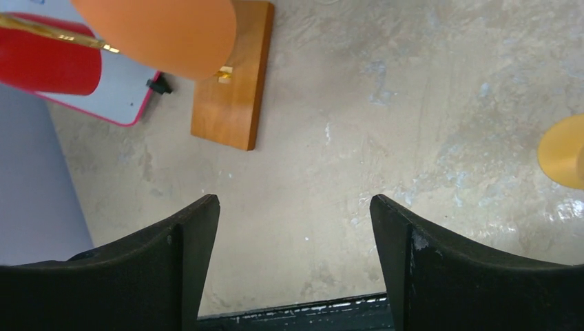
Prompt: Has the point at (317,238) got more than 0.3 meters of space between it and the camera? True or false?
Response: true

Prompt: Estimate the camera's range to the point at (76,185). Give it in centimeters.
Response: 72.5 centimeters

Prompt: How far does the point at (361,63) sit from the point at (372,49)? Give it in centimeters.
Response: 2.1 centimeters

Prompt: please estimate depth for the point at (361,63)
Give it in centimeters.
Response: 38.0 centimeters

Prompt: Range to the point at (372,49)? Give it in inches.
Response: 14.6 inches

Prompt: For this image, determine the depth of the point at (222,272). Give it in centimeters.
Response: 54.0 centimeters

